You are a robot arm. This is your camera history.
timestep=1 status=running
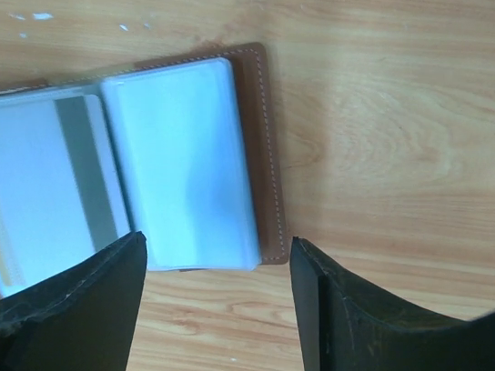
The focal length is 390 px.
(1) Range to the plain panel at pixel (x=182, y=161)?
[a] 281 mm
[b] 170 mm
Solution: b
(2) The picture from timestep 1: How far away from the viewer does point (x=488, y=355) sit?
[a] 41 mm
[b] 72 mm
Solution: a
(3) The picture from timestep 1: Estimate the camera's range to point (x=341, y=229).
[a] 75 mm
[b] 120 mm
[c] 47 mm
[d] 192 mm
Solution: d
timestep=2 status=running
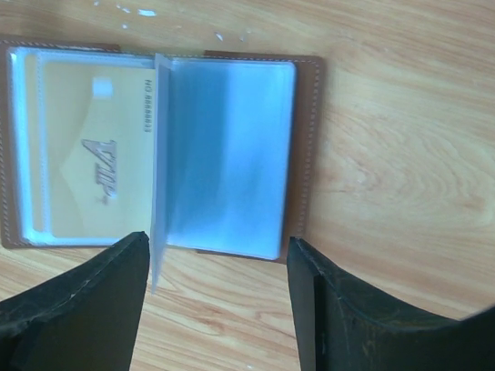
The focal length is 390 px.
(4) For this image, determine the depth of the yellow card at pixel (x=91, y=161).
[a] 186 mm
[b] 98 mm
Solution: a
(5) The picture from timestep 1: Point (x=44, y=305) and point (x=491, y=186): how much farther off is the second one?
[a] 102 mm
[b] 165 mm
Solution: a
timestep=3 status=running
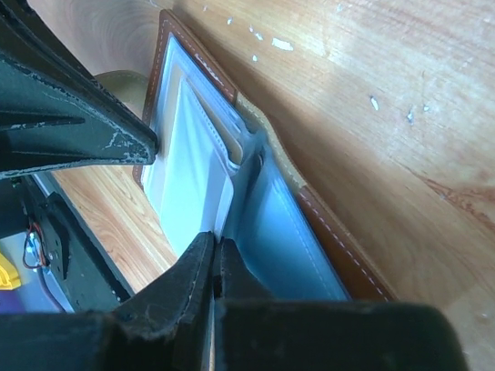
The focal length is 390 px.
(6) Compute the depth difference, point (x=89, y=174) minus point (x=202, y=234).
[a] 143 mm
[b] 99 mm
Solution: a
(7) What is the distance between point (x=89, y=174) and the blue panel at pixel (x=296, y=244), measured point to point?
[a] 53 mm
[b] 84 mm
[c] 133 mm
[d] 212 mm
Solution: d
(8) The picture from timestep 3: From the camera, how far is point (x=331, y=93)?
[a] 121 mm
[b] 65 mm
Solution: a
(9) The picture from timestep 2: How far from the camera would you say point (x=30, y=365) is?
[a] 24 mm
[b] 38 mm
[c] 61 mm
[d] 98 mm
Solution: c
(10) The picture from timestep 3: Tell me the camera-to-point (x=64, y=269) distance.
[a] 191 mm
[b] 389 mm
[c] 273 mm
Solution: b
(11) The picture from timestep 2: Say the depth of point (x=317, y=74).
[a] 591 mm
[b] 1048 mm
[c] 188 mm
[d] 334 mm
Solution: c
